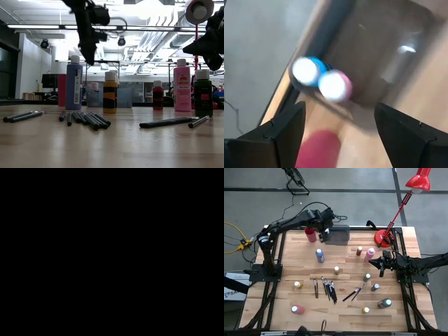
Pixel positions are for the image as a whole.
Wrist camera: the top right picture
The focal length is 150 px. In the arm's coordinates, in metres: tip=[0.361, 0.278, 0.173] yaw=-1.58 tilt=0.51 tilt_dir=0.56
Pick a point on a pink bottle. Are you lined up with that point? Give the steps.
Pink bottle: pixel (335, 85)
Going straight down, the gripper lands at: (359, 103)
Error right in the image ~ -0.014 m
Error up in the image ~ 0.023 m
Image right, in the arm's axes = (cos(yaw), sin(yaw)) = (cos(-1.58), sin(-1.58)) = (-0.009, -1.000)
Image up, in the arm's axes = (-sin(yaw), cos(yaw)) = (1.000, -0.009)
Move = error right * image right + error up * image up = -0.014 * (-0.009, -1.000) + 0.023 * (1.000, -0.009) = (0.023, 0.014) m
Target = tip + move = (0.361, 0.278) + (0.023, 0.014) = (0.384, 0.292) m
Distance to move = sqrt(0.023**2 + 0.014**2) = 0.027 m
Lined up (within 0.02 m)? 0.027 >= 0.02, so no
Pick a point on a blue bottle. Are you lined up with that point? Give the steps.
Blue bottle: pixel (309, 71)
Going straight down, the gripper lands at: (359, 103)
Error right in the image ~ -0.040 m
Error up in the image ~ 0.038 m
Image right, in the arm's axes = (cos(yaw), sin(yaw)) = (cos(-1.58), sin(-1.58)) = (-0.009, -1.000)
Image up, in the arm's axes = (-sin(yaw), cos(yaw)) = (1.000, -0.009)
Move = error right * image right + error up * image up = -0.040 * (-0.009, -1.000) + 0.038 * (1.000, -0.009) = (0.038, 0.040) m
Target = tip + move = (0.361, 0.278) + (0.038, 0.040) = (0.399, 0.318) m
Distance to move = sqrt(0.038**2 + 0.040**2) = 0.055 m
Lined up (within 0.02 m)? 0.055 >= 0.02, so no
